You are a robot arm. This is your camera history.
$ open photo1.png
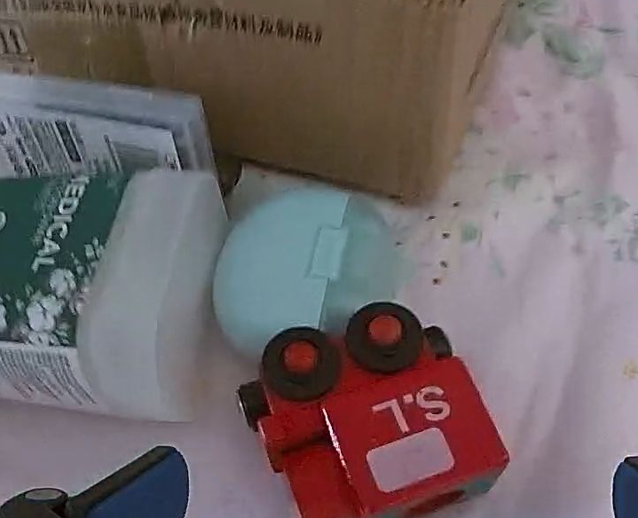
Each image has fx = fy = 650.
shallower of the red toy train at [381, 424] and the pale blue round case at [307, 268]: red toy train
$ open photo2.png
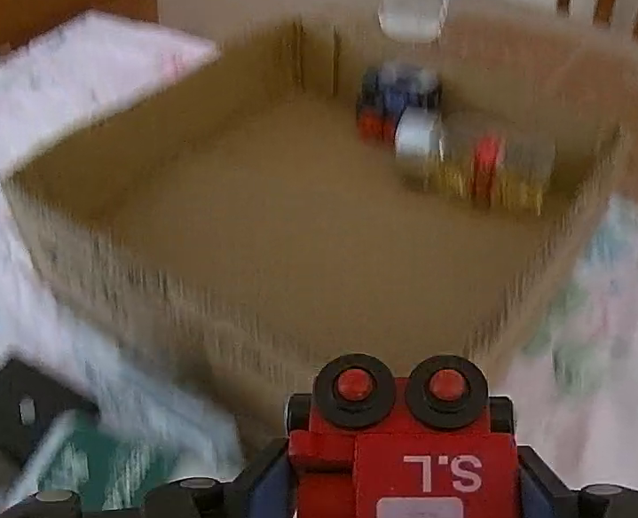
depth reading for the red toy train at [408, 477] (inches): 4.7
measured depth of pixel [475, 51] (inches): 22.8
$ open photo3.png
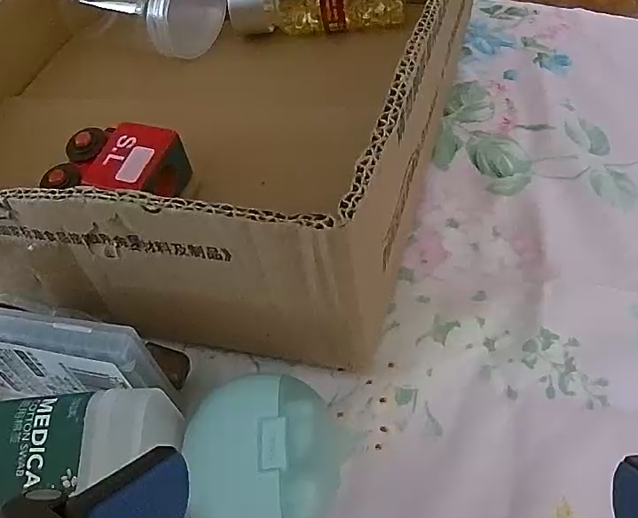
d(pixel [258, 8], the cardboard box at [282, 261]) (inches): 7.9
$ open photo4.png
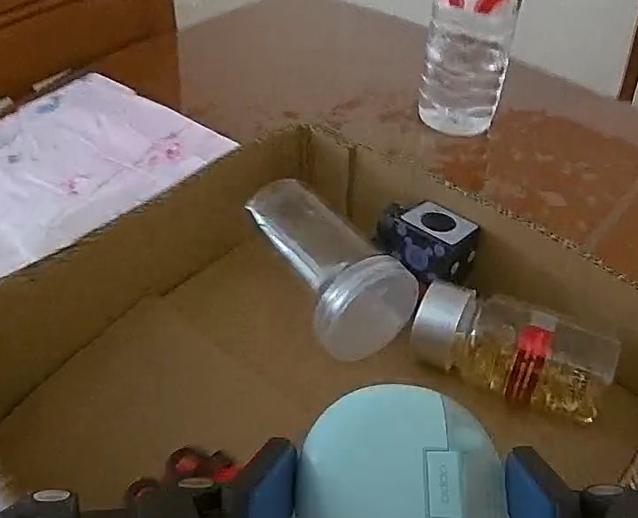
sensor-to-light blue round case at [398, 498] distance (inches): 4.8
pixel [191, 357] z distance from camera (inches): 12.7
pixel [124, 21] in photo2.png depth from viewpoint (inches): 25.5
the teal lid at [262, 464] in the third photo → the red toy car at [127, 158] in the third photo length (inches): 5.4
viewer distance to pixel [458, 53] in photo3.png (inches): 12.8
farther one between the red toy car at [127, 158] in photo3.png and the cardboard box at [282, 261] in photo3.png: red toy car
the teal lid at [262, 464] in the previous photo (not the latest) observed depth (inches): 7.5
